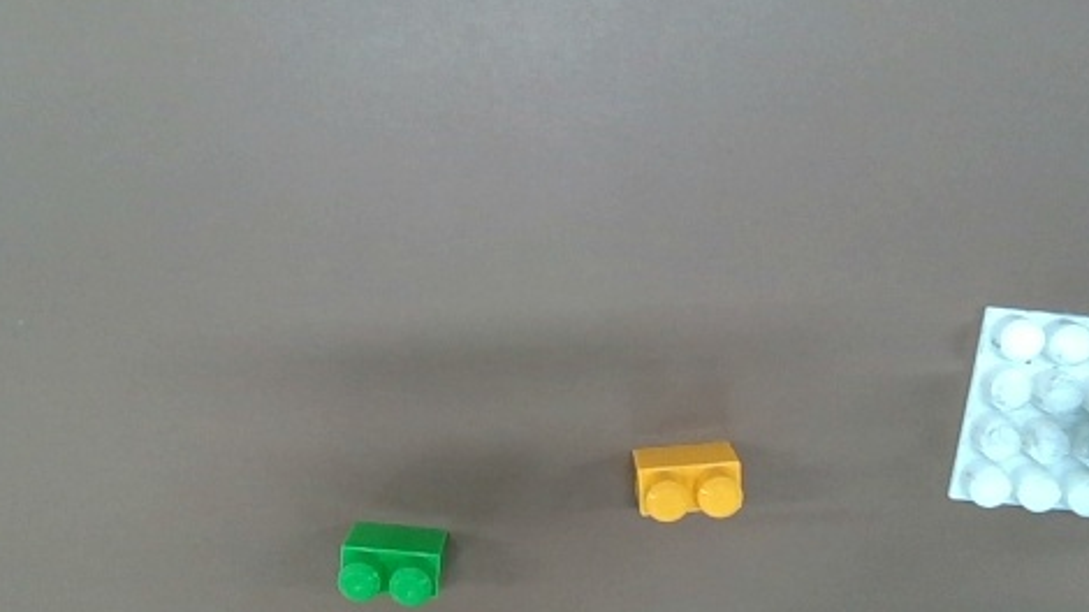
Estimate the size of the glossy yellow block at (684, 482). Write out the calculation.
Actual size ≈ 6.1 cm
Endpoints: (638, 486), (739, 478)
Apparent size = √((739 - 638)² + (486 - 478)²) = 101 px
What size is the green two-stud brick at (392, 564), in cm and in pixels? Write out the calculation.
Actual size ≈ 6.3 cm
Endpoints: (340, 559), (442, 569)
Apparent size = √((442 - 340)² + (569 - 559)²) = 102 px
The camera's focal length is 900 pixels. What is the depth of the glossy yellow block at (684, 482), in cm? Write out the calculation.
Distance = focal length · actual size / apparent size = 900 · 6.1 / 101 = 54.4 cm
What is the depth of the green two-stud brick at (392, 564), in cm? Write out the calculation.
Distance = focal length · actual size / apparent size = 900 · 6.3 / 102 = 55.6 cm
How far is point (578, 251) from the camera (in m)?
0.56
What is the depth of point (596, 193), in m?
0.55
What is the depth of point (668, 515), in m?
0.53
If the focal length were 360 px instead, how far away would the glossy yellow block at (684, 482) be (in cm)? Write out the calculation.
Distance = focal length · actual size / apparent size = 360 · 6.1 / 101 = 21.7 cm
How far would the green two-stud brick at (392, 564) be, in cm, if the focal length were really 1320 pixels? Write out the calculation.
Distance = focal length · actual size / apparent size = 1320 · 6.3 / 102 = 81.5 cm
